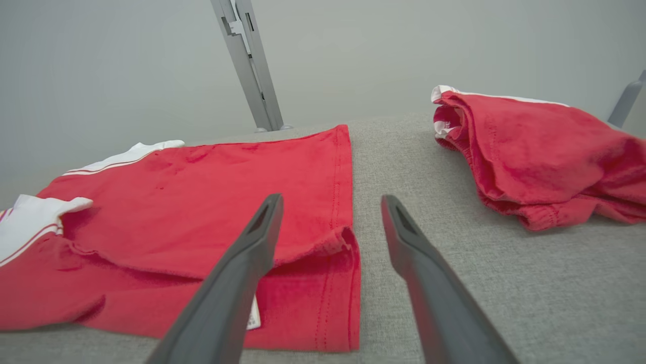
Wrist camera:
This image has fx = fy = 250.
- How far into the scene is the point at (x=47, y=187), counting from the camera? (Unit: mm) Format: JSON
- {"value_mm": 324}
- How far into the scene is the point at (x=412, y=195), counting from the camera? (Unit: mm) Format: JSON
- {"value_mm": 217}
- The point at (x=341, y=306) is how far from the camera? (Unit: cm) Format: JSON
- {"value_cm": 14.3}
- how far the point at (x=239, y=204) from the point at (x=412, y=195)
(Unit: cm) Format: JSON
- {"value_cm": 15.7}
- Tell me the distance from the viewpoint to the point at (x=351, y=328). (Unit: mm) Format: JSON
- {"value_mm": 137}
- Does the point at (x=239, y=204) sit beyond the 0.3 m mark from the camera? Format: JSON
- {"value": false}
